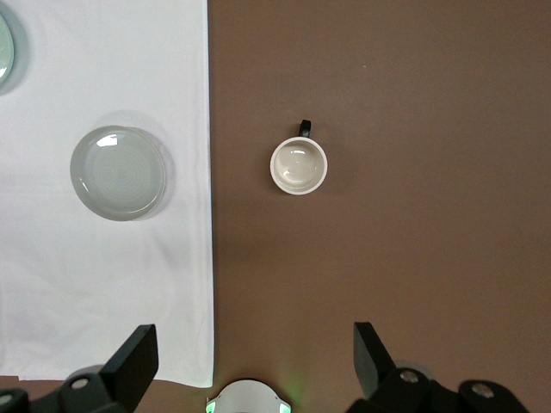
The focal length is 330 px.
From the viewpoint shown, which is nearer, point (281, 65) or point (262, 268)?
point (281, 65)

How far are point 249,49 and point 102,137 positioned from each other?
12.74 inches

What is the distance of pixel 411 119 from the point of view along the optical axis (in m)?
0.615

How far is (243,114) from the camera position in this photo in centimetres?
62.4

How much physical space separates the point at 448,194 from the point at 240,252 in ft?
1.380

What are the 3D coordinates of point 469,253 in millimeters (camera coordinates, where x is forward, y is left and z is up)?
(658, -382, -91)

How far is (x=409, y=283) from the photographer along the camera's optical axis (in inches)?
26.54

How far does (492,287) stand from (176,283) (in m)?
0.648

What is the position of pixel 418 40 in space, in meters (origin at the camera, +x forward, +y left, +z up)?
(0.589, -0.252, 0.300)

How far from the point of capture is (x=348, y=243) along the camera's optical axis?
26.11 inches

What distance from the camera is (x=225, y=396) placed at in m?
0.713

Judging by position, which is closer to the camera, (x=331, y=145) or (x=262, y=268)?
(x=331, y=145)

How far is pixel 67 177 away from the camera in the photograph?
2.150 feet

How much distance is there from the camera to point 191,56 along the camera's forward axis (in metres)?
0.605

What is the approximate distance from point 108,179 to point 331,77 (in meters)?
0.469

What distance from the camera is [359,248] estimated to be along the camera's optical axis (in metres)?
0.664

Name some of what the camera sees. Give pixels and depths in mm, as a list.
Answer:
- white mug (299, 165): 633 mm
- gray plate (118, 172): 644 mm

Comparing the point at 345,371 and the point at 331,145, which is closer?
the point at 331,145
